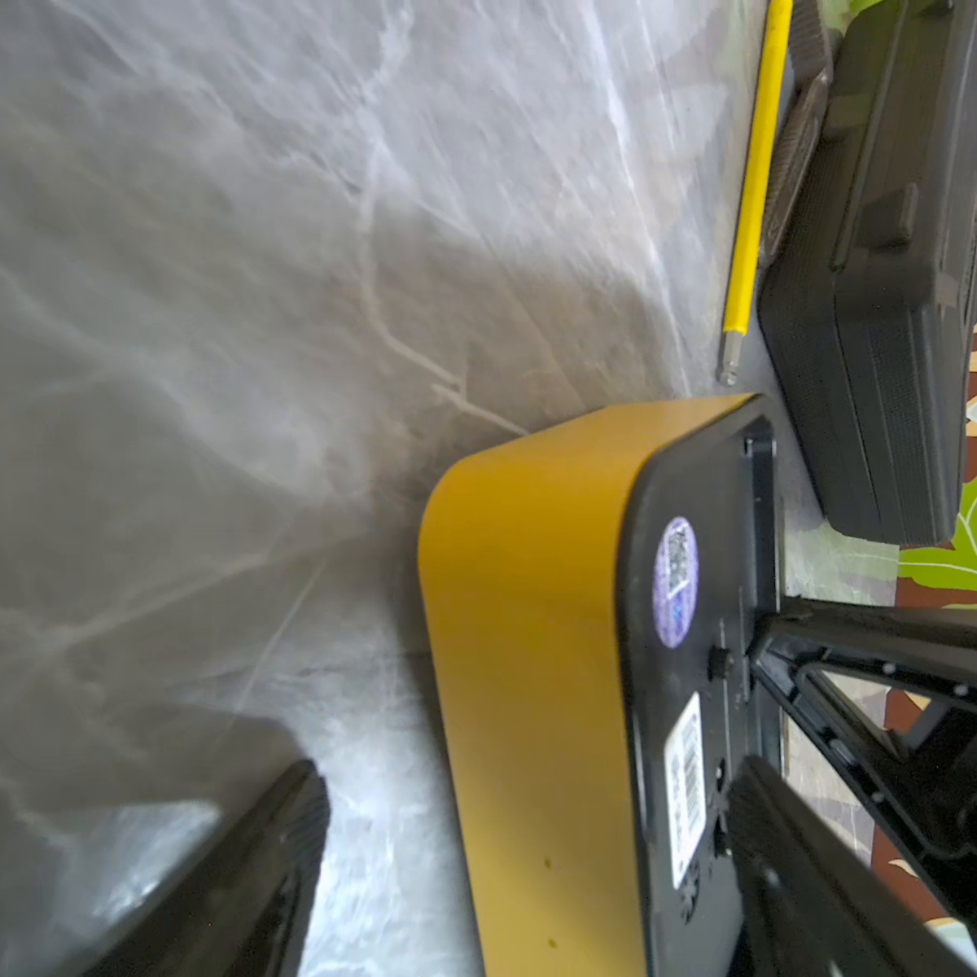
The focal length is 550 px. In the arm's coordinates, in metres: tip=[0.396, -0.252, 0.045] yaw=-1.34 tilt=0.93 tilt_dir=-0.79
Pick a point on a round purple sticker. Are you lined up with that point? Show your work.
Round purple sticker: at (678, 544)
Spot straight below the gripper: (526, 793)
Gap right in the image ≈ 0.023 m
Gap up in the image ≈ 0.040 m
Image right, in the arm's axes = (cos(yaw), sin(yaw)) = (cos(-1.34), sin(-1.34)) = (0.229, -0.973)
Image up, in the arm's axes = (-sin(yaw), cos(yaw)) = (0.973, 0.229)
Move = gap right * image right + gap up * image up = 0.023 * (0.229, -0.973) + 0.040 * (0.973, 0.229) = (0.044, -0.013) m
New position = tip + move = (0.396, -0.252) + (0.044, -0.013) = (0.440, -0.265) m
Length of the move = sqrt(0.044^2 + (-0.013)^2) = 0.046 m
Lined up (within 0.02 m)? 0.046 >= 0.02, so no
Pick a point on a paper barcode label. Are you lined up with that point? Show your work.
Paper barcode label: at (684, 744)
Spot straight below the gripper: (526, 793)
Gap right in the image ≈ 0.026 m
Gap up in the image ≈ 0.003 m
Image right, in the arm's axes = (cos(yaw), sin(yaw)) = (cos(-1.34), sin(-1.34)) = (0.229, -0.973)
Image up, in the arm's axes = (-sin(yaw), cos(yaw)) = (0.973, 0.229)
Move = gap right * image right + gap up * image up = 0.026 * (0.229, -0.973) + 0.003 * (0.973, 0.229) = (0.009, -0.025) m
New position = tip + move = (0.396, -0.252) + (0.009, -0.025) = (0.405, -0.277) m
Length of the move = sqrt(0.009^2 + (-0.025)^2) = 0.027 m
Lined up (within 0.02 m)? 0.027 >= 0.02, so no
